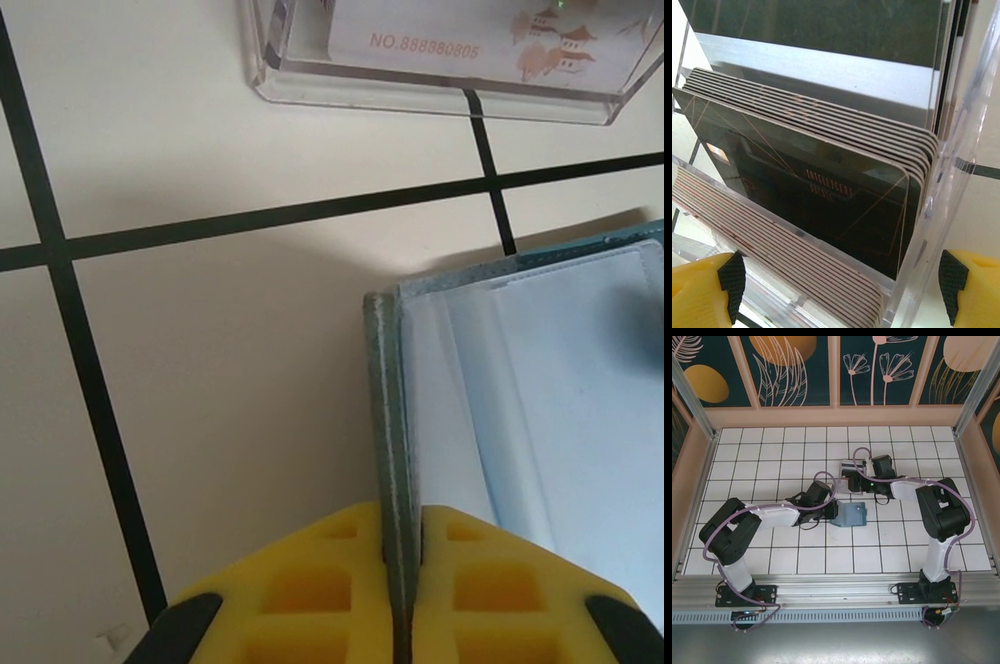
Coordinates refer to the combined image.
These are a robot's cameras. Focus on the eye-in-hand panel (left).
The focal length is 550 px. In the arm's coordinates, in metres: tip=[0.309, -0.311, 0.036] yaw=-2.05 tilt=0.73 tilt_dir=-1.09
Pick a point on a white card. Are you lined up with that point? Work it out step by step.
White card: at (481, 49)
Going straight down, the gripper lands at: (346, 507)
Gap right in the picture: about 0.021 m
Gap up in the picture: about 0.099 m
Picture right, in the arm's axes = (cos(yaw), sin(yaw)) = (cos(-2.05), sin(-2.05)) = (-0.461, -0.887)
Picture up, in the arm's axes = (-sin(yaw), cos(yaw)) = (0.887, -0.461)
Move = gap right * picture right + gap up * picture up = 0.021 * (-0.461, -0.887) + 0.099 * (0.887, -0.461) = (0.078, -0.064) m
Target = tip + move = (0.309, -0.311) + (0.078, -0.064) = (0.387, -0.375) m
Distance to move = sqrt(0.078^2 + (-0.064)^2) = 0.101 m
Lined up (within 0.02 m)? 0.101 >= 0.02, so no
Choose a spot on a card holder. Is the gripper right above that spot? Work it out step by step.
Card holder: at (606, 416)
Going straight down, the gripper lands at: (346, 507)
Gap right in the picture: about 0.069 m
Gap up in the picture: about 0.019 m
Picture right, in the arm's axes = (cos(yaw), sin(yaw)) = (cos(-2.05), sin(-2.05)) = (-0.461, -0.887)
Picture up, in the arm's axes = (-sin(yaw), cos(yaw)) = (0.887, -0.461)
Move = gap right * picture right + gap up * picture up = 0.069 * (-0.461, -0.887) + 0.019 * (0.887, -0.461) = (-0.015, -0.070) m
Target = tip + move = (0.309, -0.311) + (-0.015, -0.070) = (0.294, -0.381) m
Distance to move = sqrt((-0.015)^2 + (-0.070)^2) = 0.072 m
Lined up (within 0.02 m)? 0.072 >= 0.02, so no
